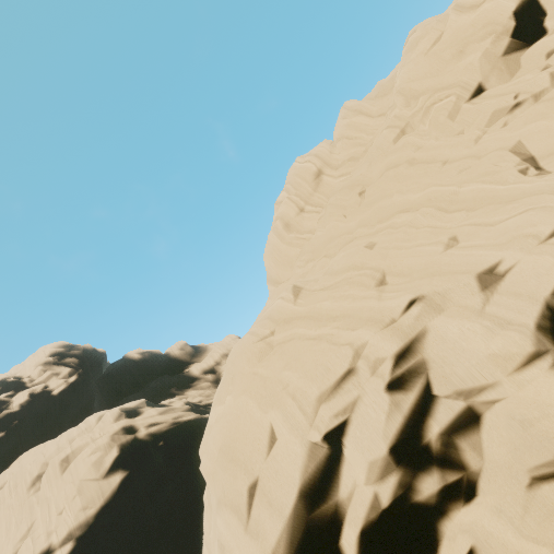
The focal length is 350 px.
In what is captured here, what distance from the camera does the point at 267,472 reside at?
954 centimetres

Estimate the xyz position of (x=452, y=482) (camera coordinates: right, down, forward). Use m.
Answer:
(4.09, 4.75, 8.26)

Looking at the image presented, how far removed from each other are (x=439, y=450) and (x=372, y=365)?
2377 millimetres

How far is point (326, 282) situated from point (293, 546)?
7728 mm

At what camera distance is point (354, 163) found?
2276 cm

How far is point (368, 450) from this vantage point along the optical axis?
8.45 meters

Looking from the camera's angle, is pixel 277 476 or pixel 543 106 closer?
pixel 277 476

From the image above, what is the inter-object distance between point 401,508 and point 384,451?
166 cm

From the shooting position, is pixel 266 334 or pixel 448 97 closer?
pixel 266 334

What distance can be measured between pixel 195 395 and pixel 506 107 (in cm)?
6856

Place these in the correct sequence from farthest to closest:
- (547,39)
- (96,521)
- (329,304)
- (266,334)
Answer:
(96,521), (547,39), (266,334), (329,304)

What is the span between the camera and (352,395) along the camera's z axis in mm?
8914

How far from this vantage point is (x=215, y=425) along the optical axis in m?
12.4

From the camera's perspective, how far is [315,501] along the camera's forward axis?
8966 mm

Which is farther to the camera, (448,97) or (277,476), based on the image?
(448,97)

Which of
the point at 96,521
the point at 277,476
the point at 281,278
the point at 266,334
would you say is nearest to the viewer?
the point at 277,476

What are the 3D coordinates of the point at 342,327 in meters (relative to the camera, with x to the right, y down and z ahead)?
(1.87, 1.40, 9.96)

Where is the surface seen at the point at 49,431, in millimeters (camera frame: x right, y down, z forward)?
(-37779, 25501, 59938)

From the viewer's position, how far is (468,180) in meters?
12.9

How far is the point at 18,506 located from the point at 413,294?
5591 centimetres

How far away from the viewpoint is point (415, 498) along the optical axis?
8463mm

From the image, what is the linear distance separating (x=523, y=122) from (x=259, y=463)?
51.3 feet

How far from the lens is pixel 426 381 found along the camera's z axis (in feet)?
27.8
